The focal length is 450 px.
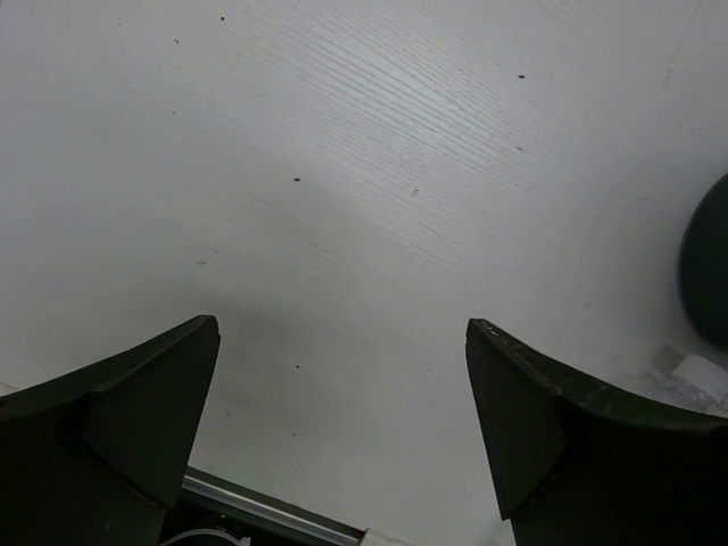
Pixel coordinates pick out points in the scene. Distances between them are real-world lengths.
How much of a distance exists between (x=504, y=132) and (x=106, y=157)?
9.75 inches

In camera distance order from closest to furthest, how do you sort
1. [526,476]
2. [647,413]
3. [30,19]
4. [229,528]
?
[647,413], [526,476], [30,19], [229,528]

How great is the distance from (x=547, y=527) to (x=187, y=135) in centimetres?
26.4

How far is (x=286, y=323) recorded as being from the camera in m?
0.296

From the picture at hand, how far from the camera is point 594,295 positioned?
0.319 metres

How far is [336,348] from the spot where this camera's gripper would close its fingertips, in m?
0.157

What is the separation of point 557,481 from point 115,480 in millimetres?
86

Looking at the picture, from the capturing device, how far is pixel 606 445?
6.4cm

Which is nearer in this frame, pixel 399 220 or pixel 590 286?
pixel 399 220

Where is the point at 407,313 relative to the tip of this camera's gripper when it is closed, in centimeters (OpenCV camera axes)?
(4.1, 0.8, 15.5)

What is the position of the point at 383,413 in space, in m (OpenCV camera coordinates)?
(0.020, 0.097, 0.317)

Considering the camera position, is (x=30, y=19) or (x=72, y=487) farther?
(x=30, y=19)

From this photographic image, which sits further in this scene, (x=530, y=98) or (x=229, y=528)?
(x=229, y=528)

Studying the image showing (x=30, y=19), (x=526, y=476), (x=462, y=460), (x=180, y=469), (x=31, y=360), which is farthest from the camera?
(x=462, y=460)

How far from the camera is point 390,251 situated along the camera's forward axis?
0.295 metres

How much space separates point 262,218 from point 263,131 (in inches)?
2.09

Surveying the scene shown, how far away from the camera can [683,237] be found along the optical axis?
0.319m

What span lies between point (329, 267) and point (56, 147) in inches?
6.96

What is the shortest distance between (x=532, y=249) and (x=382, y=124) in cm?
13.3

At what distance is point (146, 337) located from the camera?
287 millimetres

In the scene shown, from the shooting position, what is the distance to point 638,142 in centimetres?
30.1

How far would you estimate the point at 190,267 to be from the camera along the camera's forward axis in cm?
28.2

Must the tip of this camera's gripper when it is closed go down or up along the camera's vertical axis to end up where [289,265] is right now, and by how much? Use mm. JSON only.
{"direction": "up", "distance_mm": 24}

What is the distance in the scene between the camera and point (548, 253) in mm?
308

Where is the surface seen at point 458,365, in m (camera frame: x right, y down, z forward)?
(0.074, 0.063, 0.317)

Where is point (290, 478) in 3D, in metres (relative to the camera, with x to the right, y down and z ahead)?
(-0.046, 0.144, 0.319)

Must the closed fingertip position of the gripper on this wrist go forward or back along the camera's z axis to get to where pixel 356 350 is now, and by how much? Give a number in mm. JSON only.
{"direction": "forward", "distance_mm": 156}
